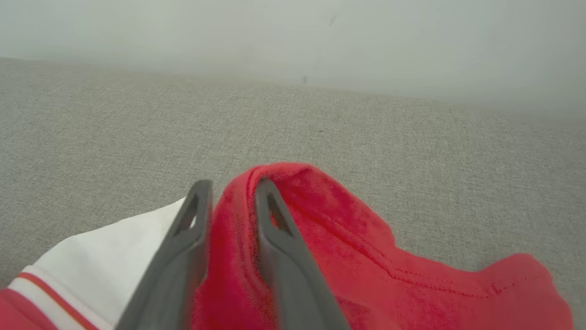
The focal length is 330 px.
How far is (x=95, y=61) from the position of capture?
1.488ft

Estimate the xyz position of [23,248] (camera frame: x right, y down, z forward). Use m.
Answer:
(-0.144, 0.045, 0.155)

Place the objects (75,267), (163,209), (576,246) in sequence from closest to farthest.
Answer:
(75,267), (163,209), (576,246)

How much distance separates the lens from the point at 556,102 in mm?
422

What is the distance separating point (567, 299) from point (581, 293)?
0.034 feet

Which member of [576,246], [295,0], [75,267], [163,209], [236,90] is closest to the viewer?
[75,267]

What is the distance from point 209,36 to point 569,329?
0.413 m

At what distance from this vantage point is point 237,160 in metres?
0.215

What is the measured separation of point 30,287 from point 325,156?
0.178m

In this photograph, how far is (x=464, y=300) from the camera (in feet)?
0.530

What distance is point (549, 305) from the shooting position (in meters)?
0.154

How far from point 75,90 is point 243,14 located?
0.219 meters

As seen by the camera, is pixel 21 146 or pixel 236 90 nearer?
pixel 21 146

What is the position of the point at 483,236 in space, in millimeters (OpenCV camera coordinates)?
(107, 40, 201)

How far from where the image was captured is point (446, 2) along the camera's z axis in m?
0.351

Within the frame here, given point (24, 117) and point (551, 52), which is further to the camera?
point (551, 52)

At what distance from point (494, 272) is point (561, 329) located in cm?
3.2

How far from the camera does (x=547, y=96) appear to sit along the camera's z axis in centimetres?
41.8

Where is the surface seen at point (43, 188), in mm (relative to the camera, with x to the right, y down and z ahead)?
(-152, 15, 179)

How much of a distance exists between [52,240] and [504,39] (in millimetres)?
451

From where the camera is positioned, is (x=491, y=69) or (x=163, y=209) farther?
(x=491, y=69)

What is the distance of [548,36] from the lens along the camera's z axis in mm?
366

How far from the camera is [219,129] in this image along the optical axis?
0.764 feet
